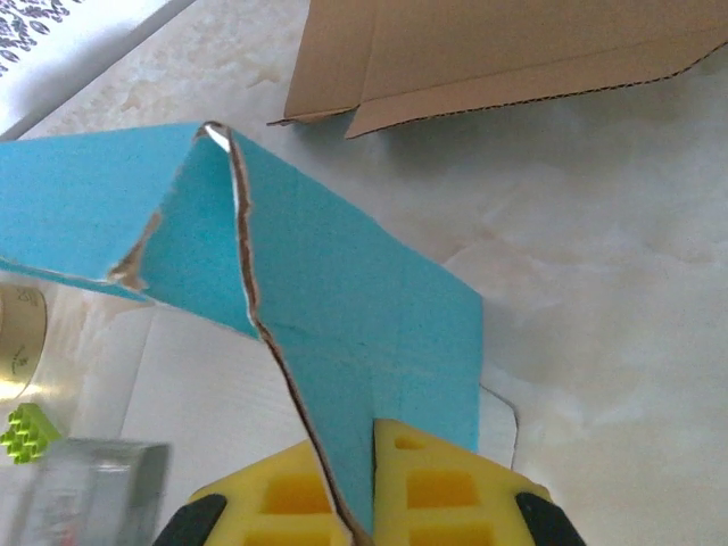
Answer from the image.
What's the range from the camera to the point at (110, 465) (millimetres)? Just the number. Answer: 122
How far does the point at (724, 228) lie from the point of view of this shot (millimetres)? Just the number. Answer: 133
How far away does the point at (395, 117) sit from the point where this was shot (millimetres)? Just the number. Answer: 179
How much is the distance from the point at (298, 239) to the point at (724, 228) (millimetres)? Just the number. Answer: 133
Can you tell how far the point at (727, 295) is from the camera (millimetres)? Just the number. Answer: 129
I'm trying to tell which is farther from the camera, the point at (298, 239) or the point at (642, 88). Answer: point at (642, 88)
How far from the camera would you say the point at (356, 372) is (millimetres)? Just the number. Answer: 88
